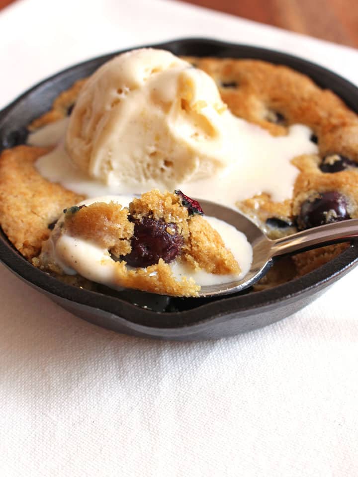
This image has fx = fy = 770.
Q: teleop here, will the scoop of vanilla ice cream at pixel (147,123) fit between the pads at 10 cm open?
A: Yep.
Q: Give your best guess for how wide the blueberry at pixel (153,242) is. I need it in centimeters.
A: About 1.4 cm.
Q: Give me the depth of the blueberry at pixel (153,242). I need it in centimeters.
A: About 21.1 cm.
